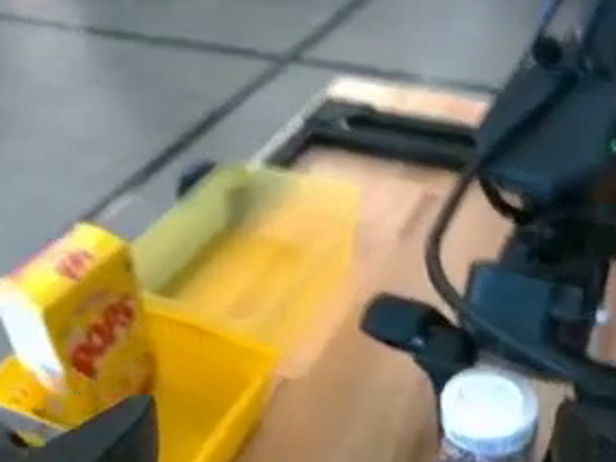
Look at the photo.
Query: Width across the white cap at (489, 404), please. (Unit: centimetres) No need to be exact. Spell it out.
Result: Four centimetres
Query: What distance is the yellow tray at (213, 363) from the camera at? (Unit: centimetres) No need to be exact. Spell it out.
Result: Forty-six centimetres
